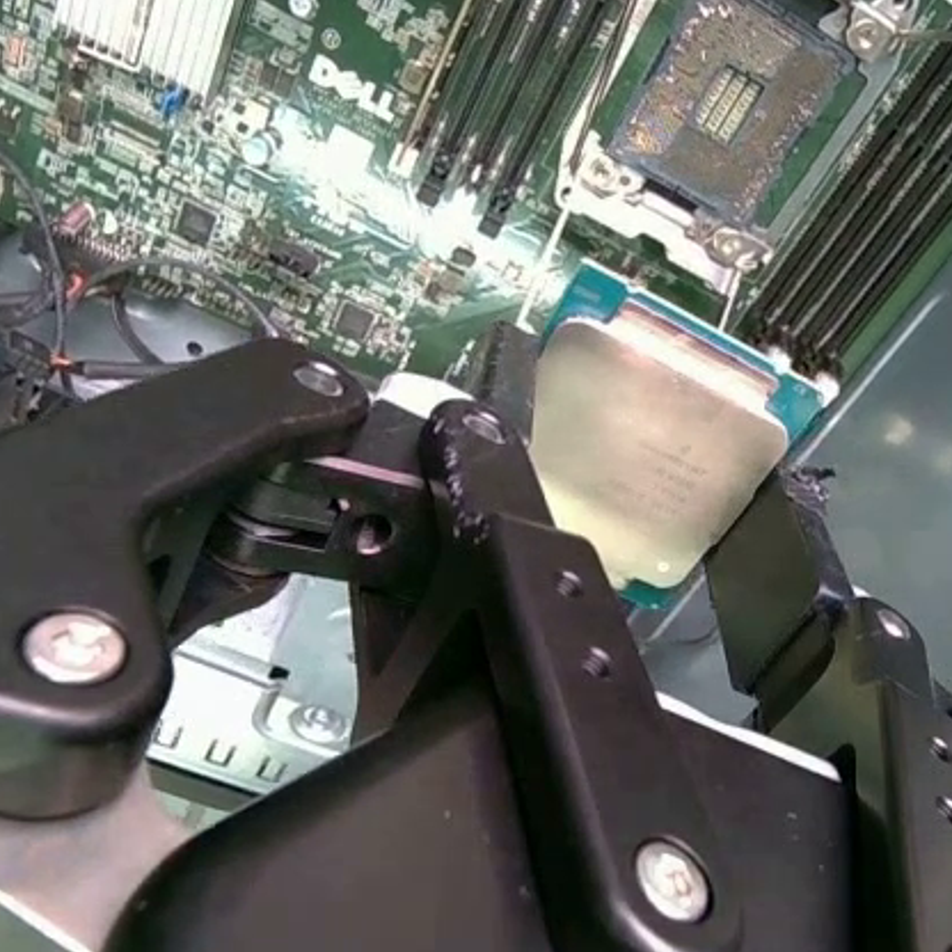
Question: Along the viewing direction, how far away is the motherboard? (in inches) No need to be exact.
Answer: Roughly 11 inches

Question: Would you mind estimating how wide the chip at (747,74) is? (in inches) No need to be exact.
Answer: Roughly 2 inches

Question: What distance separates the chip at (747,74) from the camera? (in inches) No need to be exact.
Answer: Roughly 10 inches

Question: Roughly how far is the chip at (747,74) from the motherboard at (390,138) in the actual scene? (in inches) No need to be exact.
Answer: Roughly 4 inches

